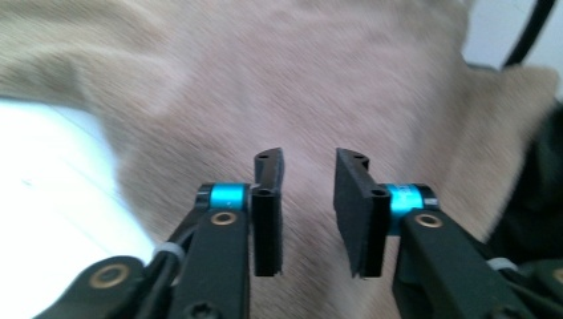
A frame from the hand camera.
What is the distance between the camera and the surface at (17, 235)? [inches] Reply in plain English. The camera is separated from the surface at (17, 235) by 5.3 inches.
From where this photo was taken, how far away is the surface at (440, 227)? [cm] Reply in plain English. Measured from the camera, the surface at (440, 227) is 7.0 centimeters away.
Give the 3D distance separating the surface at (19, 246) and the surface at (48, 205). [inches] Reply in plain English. The surface at (48, 205) lies at a distance from the surface at (19, 246) of about 0.8 inches.
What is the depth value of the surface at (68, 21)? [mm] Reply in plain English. Relative to the camera, the surface at (68, 21) sits at a depth of 194 millimeters.
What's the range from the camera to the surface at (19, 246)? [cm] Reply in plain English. The camera sees the surface at (19, 246) at a depth of 13.2 centimeters.
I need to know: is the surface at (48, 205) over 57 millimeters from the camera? Yes
